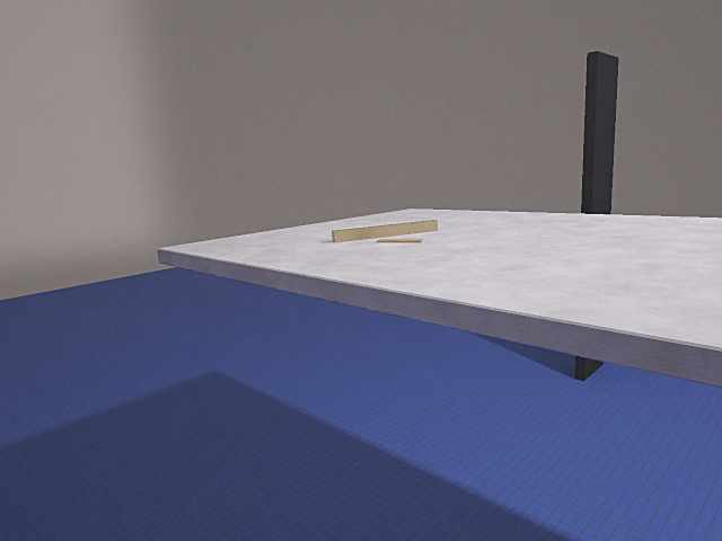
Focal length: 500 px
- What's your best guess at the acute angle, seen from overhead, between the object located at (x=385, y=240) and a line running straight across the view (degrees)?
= 18
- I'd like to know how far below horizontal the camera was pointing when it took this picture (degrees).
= 12
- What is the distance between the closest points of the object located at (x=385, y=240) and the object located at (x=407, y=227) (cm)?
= 3.7
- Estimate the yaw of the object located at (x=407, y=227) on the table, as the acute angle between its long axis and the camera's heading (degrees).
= 66
